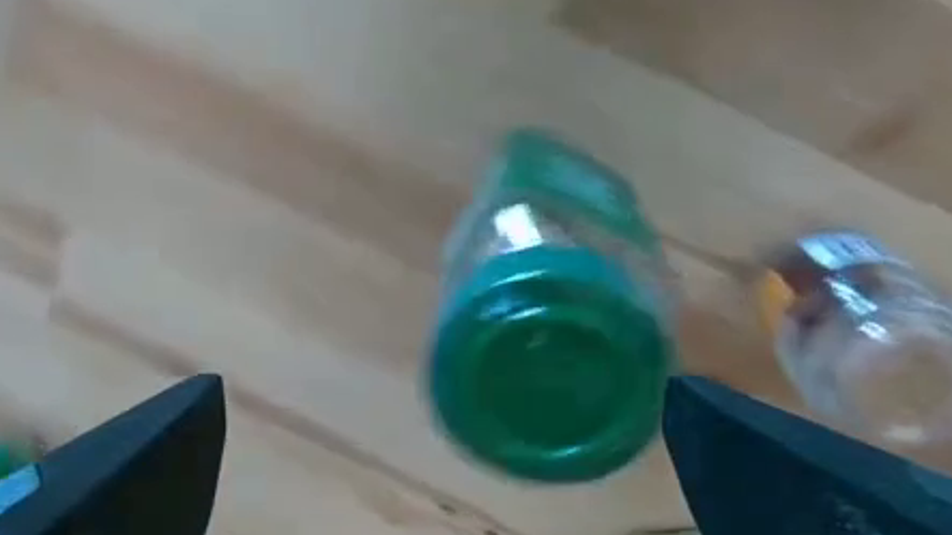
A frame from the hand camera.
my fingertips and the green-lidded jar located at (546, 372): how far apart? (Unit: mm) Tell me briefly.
22 mm.
